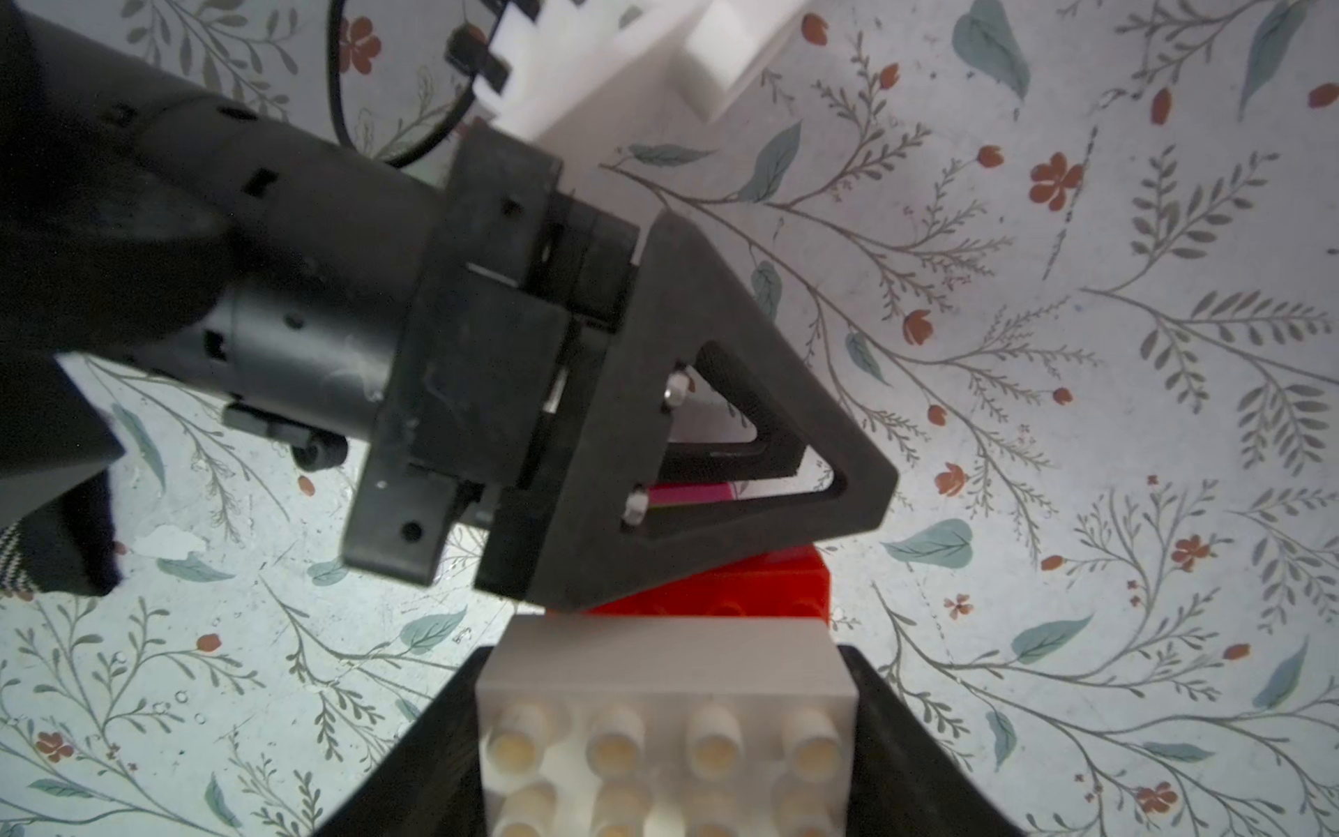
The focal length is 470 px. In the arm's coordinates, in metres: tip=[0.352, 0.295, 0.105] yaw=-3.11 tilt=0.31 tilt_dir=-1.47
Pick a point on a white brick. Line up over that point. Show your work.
White brick: at (664, 702)
Going straight down, the gripper lands at: (667, 676)
Offset right in the image ≈ 0.000 m
Offset up in the image ≈ 0.012 m (as if seen from straight overhead; perspective puts the point's pixel below the landing spot)
Image right, in the arm's axes = (cos(yaw), sin(yaw)) = (cos(-3.11), sin(-3.11)) = (-1.000, -0.032)
Image up, in the arm's axes = (-sin(yaw), cos(yaw)) = (0.032, -1.000)
Move = offset right × image right + offset up × image up = 0.000 × (-1.000, -0.032) + 0.012 × (0.032, -1.000) = (0.000, -0.012) m
Target = tip + move = (0.352, 0.295) + (0.000, -0.012) = (0.352, 0.283) m
Distance to move = √(0.000² + (-0.012)²) = 0.012 m
Lined up before moving (within 0.02 m)? 0.012 < 0.02, so yes
